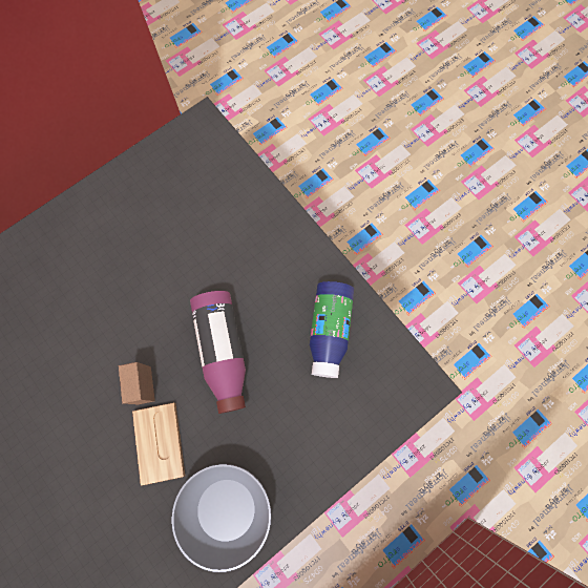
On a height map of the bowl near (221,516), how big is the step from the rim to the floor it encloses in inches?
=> 1.4 in
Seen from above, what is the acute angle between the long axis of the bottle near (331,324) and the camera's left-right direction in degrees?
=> 82 deg
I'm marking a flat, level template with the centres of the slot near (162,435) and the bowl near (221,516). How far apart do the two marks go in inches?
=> 4.2 in
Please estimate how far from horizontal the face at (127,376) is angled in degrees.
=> 0 deg
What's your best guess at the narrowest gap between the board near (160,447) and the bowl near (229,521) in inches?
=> 0.7 in
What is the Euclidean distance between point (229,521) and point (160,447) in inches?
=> 4.3 in
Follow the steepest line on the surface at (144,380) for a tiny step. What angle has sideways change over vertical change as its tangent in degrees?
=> 0 deg
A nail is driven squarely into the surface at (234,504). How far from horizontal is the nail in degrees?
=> 90 deg
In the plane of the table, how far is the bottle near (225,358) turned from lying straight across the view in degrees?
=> 77 deg
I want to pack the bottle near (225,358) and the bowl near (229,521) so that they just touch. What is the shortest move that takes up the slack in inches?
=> 2.1 in
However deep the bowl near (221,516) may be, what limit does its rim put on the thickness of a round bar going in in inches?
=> 3.8 in
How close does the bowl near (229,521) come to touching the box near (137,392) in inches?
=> 3.7 in
